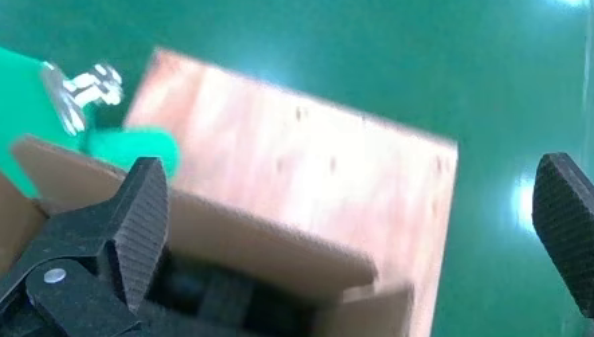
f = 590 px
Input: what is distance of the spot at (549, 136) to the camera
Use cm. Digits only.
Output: 60.5
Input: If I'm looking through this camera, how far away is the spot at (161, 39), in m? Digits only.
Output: 0.561
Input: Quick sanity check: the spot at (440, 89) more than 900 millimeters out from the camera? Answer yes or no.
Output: no
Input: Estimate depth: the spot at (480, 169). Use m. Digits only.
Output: 0.587
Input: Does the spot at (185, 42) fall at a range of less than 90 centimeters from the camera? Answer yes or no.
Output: yes
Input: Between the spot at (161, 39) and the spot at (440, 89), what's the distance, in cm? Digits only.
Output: 28.3
